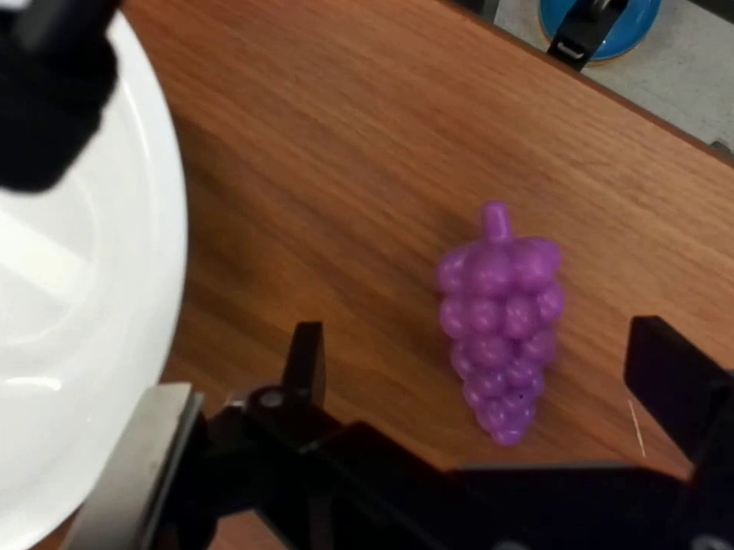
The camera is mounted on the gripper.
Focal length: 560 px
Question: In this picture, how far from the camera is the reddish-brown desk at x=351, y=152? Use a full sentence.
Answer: Measured from the camera, the reddish-brown desk at x=351, y=152 is 222 mm away.

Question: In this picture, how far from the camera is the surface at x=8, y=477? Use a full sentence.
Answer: Measured from the camera, the surface at x=8, y=477 is 210 mm away.

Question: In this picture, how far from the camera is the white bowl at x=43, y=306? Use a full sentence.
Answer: Measured from the camera, the white bowl at x=43, y=306 is 234 mm away.

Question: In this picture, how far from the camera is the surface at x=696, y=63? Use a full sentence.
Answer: Measured from the camera, the surface at x=696, y=63 is 898 mm away.

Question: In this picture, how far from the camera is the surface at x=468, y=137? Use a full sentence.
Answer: Measured from the camera, the surface at x=468, y=137 is 215 mm away.

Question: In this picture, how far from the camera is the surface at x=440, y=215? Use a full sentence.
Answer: Measured from the camera, the surface at x=440, y=215 is 217 mm away.

